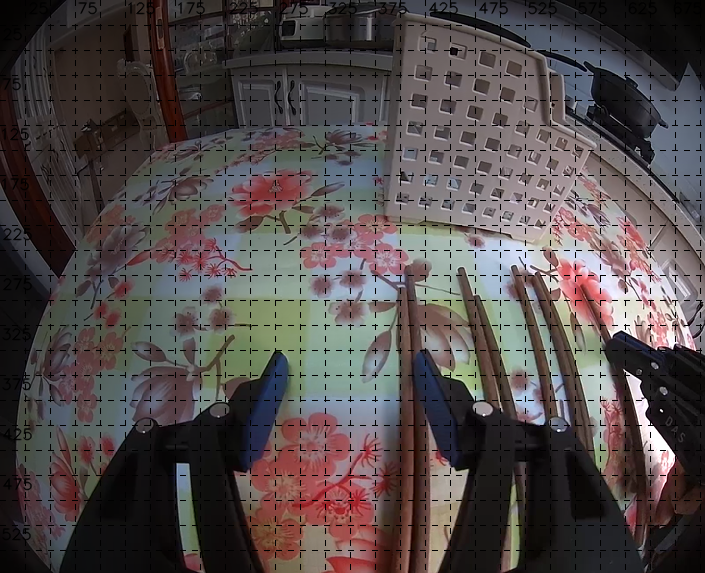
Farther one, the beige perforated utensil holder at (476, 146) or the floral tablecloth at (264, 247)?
The floral tablecloth
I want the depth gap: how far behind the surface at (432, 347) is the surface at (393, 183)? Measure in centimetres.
3.0 centimeters
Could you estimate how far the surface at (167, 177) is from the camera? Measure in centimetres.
24.3 centimeters
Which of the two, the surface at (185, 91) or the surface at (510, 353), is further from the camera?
The surface at (185, 91)
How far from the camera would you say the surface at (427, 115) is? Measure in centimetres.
12.4 centimeters
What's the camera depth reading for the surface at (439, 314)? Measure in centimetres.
14.9 centimeters
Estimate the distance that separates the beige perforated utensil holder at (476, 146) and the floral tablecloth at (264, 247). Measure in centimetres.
15.0 centimeters
